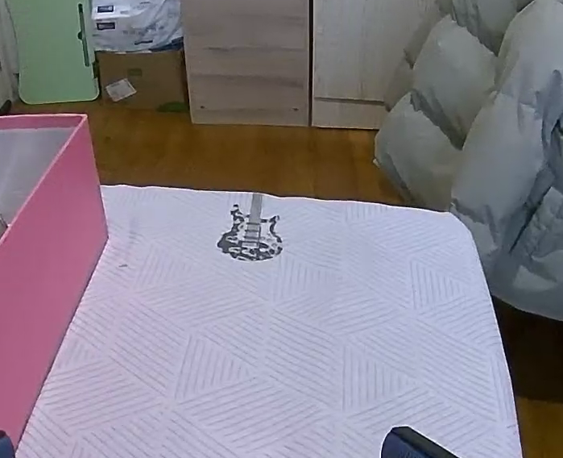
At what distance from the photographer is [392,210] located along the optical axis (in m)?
0.52

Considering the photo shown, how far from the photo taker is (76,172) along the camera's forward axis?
0.40m

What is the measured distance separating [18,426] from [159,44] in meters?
2.12

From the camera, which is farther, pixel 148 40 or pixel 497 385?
pixel 148 40

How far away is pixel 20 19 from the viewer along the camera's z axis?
2.32m

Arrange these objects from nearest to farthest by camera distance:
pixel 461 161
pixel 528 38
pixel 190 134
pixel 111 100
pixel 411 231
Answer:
pixel 411 231 < pixel 528 38 < pixel 461 161 < pixel 190 134 < pixel 111 100

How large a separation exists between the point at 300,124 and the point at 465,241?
1.82 meters

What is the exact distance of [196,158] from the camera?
2057mm

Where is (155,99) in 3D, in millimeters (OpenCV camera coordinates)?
(-490, -525, 2337)

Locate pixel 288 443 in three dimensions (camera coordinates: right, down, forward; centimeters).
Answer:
(0.6, 11.9, 32.3)

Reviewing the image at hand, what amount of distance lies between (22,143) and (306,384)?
0.28 meters

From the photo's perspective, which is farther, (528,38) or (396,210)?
(528,38)

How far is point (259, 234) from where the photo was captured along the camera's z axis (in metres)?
0.48

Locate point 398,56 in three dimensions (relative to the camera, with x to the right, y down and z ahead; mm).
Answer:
(424, -617, 2060)

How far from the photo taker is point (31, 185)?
0.45 metres

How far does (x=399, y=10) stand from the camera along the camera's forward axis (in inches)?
77.14

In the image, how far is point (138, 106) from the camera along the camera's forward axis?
7.784ft

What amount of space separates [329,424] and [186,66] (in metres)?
2.07

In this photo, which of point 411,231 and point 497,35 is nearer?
point 411,231

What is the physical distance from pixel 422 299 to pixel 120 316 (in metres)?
0.22

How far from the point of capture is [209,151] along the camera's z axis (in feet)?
6.88

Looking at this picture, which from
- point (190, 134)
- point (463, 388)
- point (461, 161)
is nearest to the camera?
point (463, 388)

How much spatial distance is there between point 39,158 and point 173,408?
0.745 ft
